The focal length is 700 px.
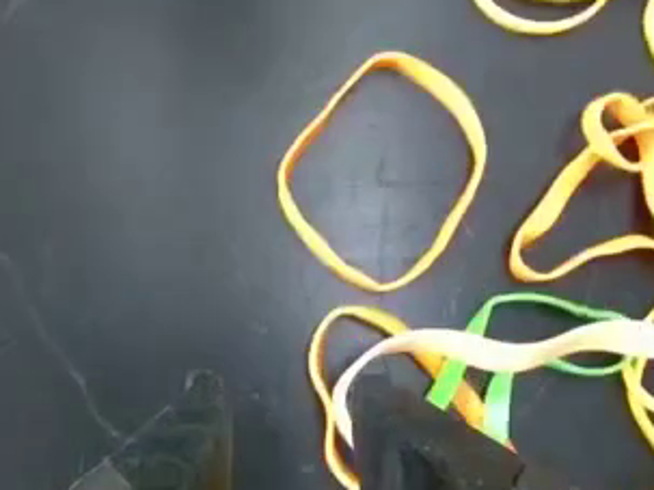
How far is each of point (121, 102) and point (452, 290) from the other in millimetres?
107

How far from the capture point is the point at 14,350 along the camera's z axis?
0.598 feet

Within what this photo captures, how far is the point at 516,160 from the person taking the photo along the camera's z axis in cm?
20.7

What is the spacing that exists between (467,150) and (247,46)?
69 mm

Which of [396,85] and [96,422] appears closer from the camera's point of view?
[96,422]

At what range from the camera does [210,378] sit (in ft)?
0.61

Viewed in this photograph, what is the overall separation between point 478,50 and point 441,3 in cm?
1.8

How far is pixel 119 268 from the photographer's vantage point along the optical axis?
7.45 inches

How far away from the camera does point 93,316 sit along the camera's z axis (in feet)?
0.61

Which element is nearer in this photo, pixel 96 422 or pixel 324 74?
pixel 96 422

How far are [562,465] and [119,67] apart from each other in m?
0.17

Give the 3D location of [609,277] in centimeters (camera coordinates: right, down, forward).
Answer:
(7.7, 0.9, 20.4)

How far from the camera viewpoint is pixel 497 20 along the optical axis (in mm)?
212

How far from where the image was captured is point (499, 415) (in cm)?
18.9

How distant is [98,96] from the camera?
0.20 m

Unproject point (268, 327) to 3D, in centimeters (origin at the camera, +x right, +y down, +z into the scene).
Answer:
(-1.6, 2.3, 19.1)

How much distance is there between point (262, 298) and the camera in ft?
0.63

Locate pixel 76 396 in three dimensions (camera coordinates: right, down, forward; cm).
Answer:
(-6.8, 4.1, 18.2)

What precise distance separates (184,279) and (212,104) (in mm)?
51

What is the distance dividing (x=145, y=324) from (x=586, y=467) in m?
0.12
